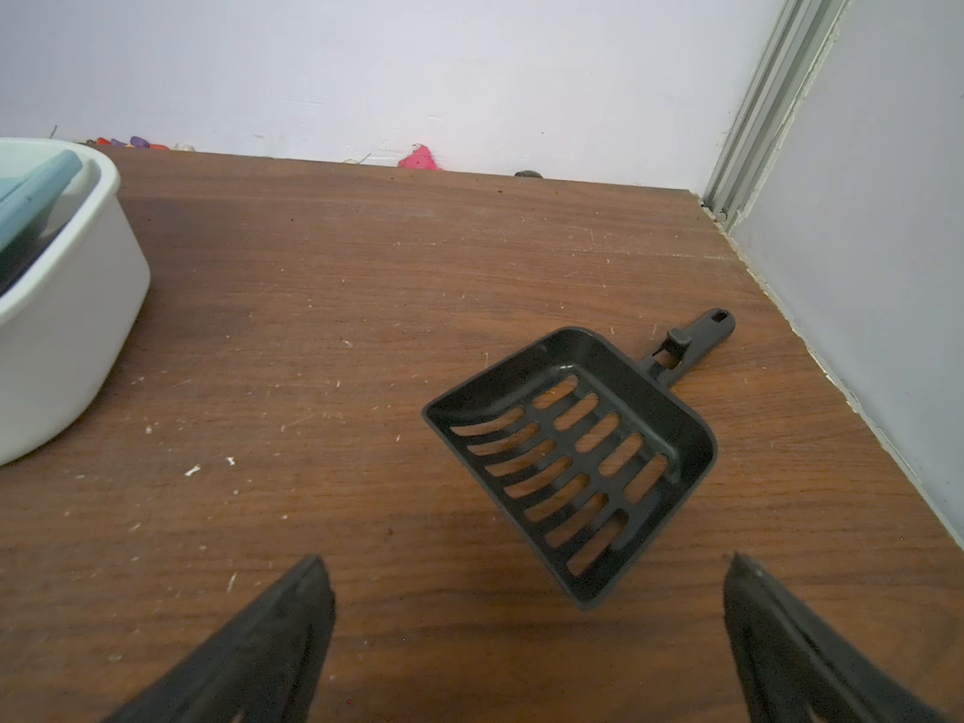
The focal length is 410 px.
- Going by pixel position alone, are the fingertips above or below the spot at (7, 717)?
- Above.
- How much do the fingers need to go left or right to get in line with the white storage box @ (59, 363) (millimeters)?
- Left by 190 mm.
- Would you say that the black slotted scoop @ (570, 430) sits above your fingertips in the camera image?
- Yes.
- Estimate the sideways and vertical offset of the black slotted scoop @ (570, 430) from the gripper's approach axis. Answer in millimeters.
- Right by 24 mm, down by 43 mm.
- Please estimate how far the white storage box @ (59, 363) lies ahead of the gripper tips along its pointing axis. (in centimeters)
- About 8.2 cm.
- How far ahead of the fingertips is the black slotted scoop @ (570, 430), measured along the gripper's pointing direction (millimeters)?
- About 112 mm.
